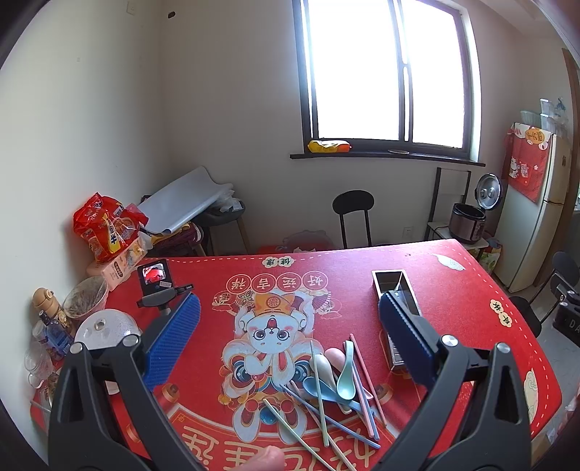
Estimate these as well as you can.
> Camera-to-point at column 199, row 134 range? Use cm.
121.1 cm.
> How far is the point at column 158, row 67 from where the picture was taken? Use cm.
94.6 cm.
> What distance separates the point at column 326, row 47 from the camera? Use cm.
104.1 cm.
> between the point at column 363, row 69 and the point at column 326, row 390 which is further from camera
The point at column 363, row 69.
